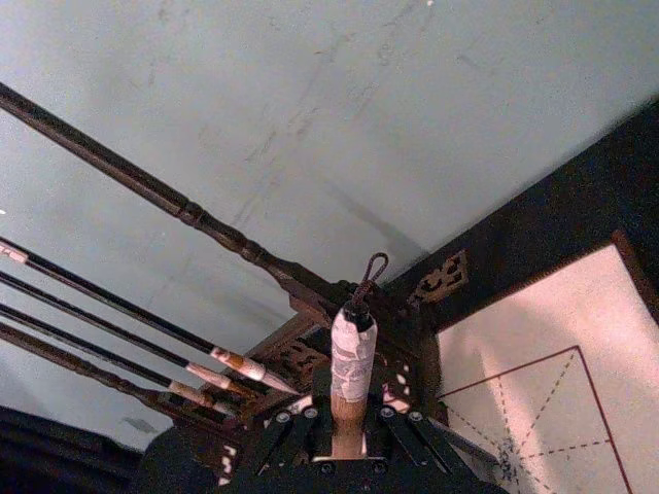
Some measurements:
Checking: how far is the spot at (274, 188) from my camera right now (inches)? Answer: It's about 14 inches away.
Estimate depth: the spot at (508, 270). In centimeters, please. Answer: Roughly 29 centimeters.
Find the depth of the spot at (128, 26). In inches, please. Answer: The spot at (128, 26) sits about 11 inches away.
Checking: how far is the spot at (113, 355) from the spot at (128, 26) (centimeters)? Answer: It's about 26 centimeters.
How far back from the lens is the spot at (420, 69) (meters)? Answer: About 0.28 meters from the camera.
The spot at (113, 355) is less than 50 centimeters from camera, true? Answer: Yes
